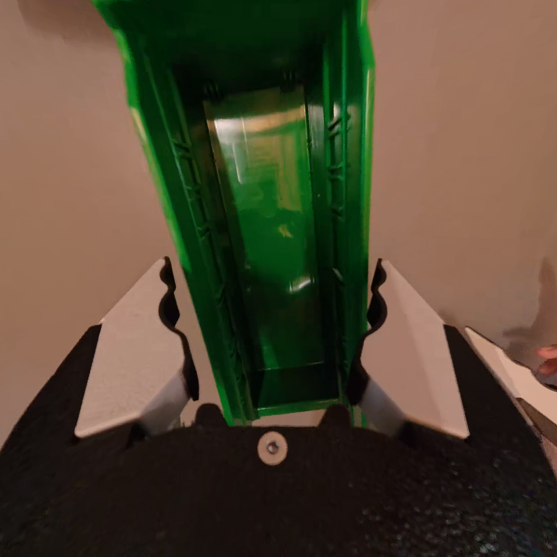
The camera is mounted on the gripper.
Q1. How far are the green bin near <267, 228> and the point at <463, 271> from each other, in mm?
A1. ~239 mm

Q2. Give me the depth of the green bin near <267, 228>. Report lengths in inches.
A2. ~8.0 in

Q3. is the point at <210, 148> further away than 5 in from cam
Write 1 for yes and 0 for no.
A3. 1

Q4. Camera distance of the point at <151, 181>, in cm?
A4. ~24.1 cm

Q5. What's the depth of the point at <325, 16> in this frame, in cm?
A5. ~11.6 cm

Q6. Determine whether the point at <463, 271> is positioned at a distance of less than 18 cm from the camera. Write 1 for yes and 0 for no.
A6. 0

